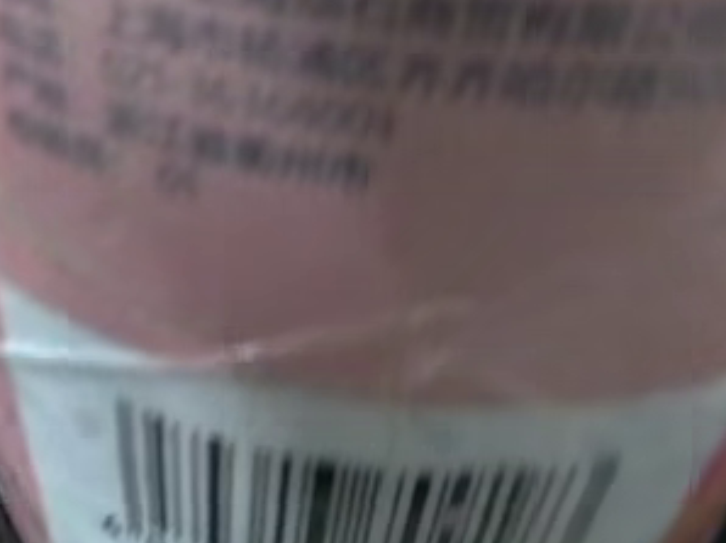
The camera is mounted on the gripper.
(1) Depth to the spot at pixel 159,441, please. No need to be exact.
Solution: approx. 5 cm
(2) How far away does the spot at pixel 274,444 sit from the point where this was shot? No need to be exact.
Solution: approx. 5 cm
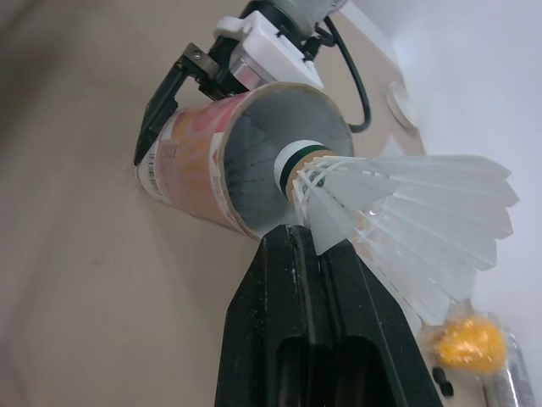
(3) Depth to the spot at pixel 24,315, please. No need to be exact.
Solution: approx. 18 cm
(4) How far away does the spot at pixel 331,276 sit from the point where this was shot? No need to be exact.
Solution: approx. 7 cm
